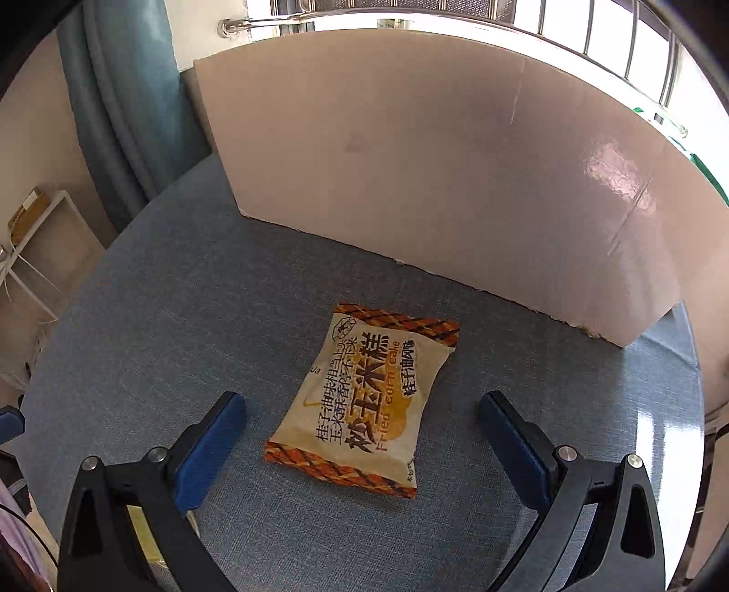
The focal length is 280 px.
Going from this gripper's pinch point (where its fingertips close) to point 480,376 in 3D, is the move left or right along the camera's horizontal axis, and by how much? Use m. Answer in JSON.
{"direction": "right", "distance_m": 0.055}

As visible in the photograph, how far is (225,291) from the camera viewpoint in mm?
148

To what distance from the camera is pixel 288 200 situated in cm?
15.2

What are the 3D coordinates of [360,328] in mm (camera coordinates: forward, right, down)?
(119, 1, 6)

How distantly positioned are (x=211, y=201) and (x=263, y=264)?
10.3cm

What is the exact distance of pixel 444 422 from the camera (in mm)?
109

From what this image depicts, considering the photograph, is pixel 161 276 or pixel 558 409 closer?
pixel 558 409

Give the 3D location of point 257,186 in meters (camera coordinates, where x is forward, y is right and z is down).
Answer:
(0.152, -0.063, -0.079)

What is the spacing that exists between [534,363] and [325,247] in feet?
0.436

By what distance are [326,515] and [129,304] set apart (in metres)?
0.178

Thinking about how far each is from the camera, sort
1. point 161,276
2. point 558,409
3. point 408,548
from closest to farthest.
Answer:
point 408,548, point 558,409, point 161,276

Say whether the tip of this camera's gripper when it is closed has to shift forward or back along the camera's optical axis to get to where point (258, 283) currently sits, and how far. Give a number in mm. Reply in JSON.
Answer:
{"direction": "forward", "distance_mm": 21}

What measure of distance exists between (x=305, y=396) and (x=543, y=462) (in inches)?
3.37

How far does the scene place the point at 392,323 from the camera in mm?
125

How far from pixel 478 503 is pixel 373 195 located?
147 mm

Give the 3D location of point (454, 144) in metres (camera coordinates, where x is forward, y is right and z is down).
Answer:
(0.088, 0.036, -0.065)

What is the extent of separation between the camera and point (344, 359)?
0.108m

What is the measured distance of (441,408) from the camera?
11.3 centimetres

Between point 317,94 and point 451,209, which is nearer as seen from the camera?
point 317,94

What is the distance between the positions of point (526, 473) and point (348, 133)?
14.4 cm

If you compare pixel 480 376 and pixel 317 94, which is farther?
pixel 480 376

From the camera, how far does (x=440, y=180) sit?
104 mm

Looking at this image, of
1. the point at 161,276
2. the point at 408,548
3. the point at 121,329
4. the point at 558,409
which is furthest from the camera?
the point at 161,276

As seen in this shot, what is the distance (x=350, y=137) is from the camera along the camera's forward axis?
0.339ft

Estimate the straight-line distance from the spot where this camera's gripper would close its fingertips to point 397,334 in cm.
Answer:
3.5

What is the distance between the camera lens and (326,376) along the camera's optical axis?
4.13 inches

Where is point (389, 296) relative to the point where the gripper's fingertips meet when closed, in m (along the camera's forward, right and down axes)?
(0.014, 0.014, -0.046)
